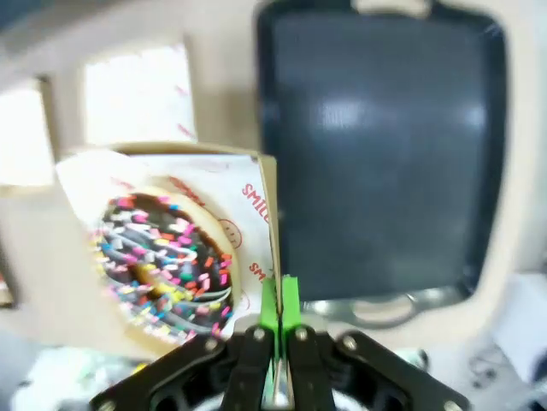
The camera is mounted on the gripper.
Operator: From this vantage point, how far off is the paper-lined box at column 247, row 196?
Options: 29 millimetres | 63 millimetres | 134 millimetres | 289 millimetres
Robot: 134 millimetres
Operator: If you measured from the camera, would the spot at column 532, row 265 or the sprinkled donut at column 162, row 265 be closer?
Options: the sprinkled donut at column 162, row 265 | the spot at column 532, row 265
Robot: the sprinkled donut at column 162, row 265
Operator: Depth comparison between the spot at column 392, row 94 and the spot at column 178, row 253: which is farther?
Options: the spot at column 392, row 94 | the spot at column 178, row 253
Robot: the spot at column 392, row 94
Operator: Tell me how far it is between the sprinkled donut at column 162, row 265 and the paper-lined box at column 247, row 196.
Options: 101 millimetres | 61 millimetres
Robot: 61 millimetres
Operator: Please report the distance between the lens and the spot at column 248, row 389.
Options: 75 millimetres | 118 millimetres
Robot: 75 millimetres
Operator: distance camera the spot at column 426, row 176
Options: 329 millimetres | 470 millimetres | 671 millimetres
Robot: 329 millimetres
